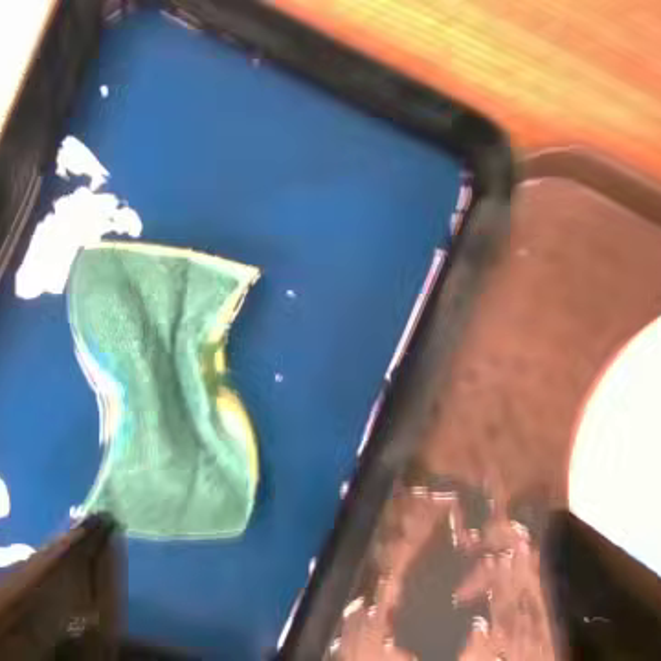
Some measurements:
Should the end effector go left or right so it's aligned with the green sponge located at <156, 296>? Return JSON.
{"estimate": "left"}
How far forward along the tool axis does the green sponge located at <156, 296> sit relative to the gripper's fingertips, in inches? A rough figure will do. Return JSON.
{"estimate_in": 5}
